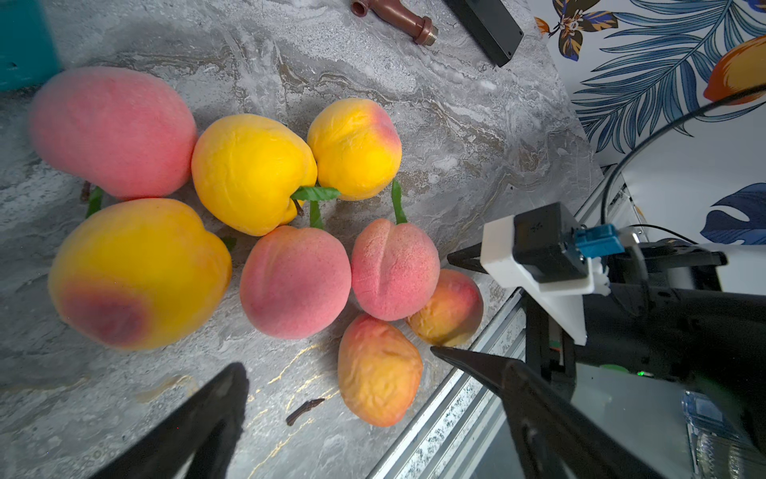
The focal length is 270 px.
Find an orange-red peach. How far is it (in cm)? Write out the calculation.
Position in the image: (379, 360)
Edges: (338, 356), (417, 389)
Size in the image = sqrt((417 - 338)**2 + (389 - 356)**2) = 86 px
Actual size ~ 6.4 cm
Distance from the camera = focal length * actual size / size in the image = 270 * 6.4 / 86 = 20.1 cm
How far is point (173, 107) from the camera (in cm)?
16.1
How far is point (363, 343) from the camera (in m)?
0.204
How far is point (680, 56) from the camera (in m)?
0.417
